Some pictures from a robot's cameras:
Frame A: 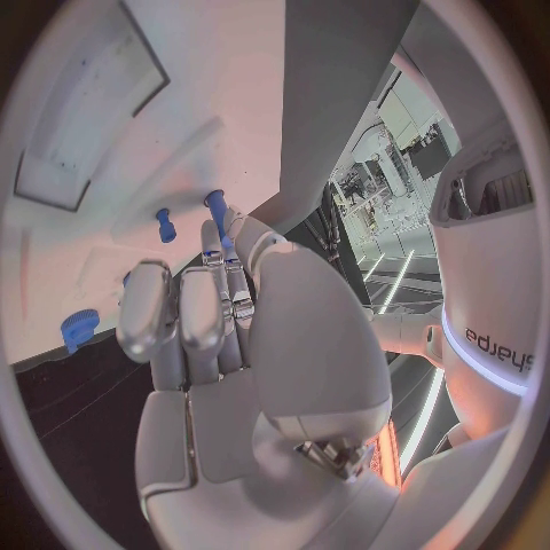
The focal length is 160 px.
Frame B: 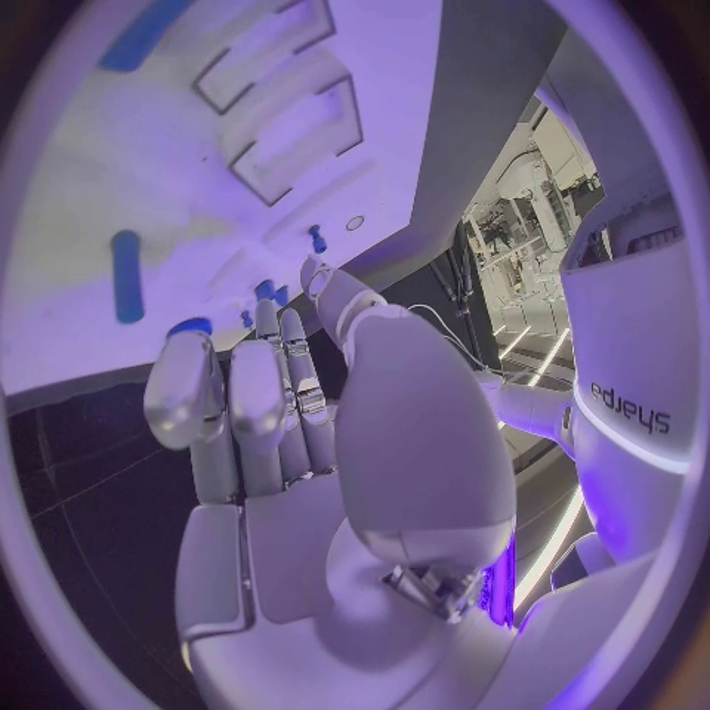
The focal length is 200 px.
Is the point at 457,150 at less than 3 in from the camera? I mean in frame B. No
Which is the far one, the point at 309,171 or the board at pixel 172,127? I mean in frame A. point at 309,171
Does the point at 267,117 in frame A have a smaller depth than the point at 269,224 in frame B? Yes
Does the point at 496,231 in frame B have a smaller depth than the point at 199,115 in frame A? No
